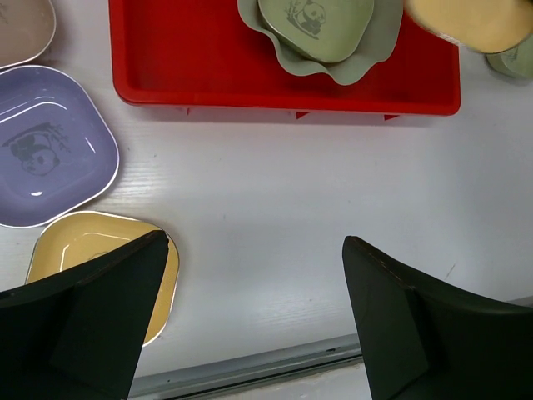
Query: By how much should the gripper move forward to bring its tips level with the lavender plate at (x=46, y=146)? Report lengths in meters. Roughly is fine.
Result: around 0.18 meters
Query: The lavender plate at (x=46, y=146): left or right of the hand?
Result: left
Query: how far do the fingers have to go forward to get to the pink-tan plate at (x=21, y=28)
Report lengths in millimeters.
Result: around 274 millimeters
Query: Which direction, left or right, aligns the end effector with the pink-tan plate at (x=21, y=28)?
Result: left
